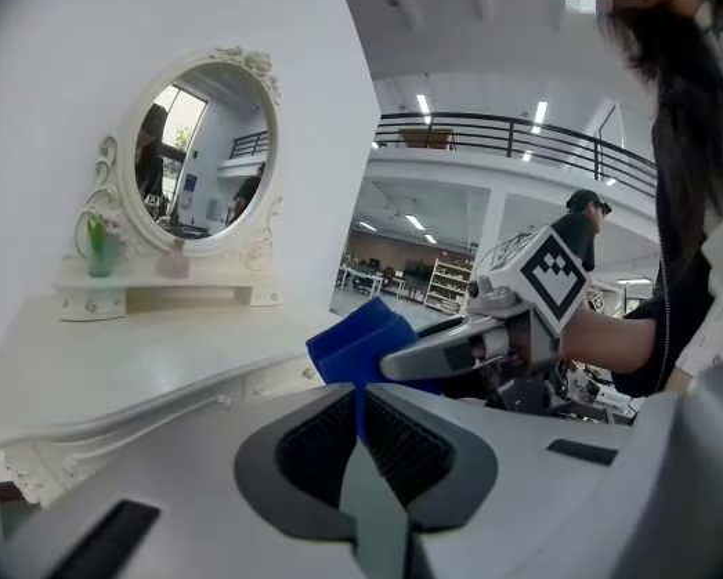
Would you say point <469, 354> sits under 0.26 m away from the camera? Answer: yes
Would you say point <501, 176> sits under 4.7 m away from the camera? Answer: yes
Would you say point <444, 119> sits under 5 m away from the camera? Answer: yes
